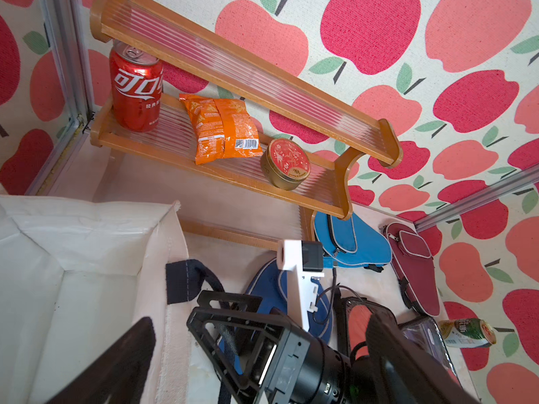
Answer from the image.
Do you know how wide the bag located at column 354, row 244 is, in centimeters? 15.9
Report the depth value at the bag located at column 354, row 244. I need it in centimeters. 62.8
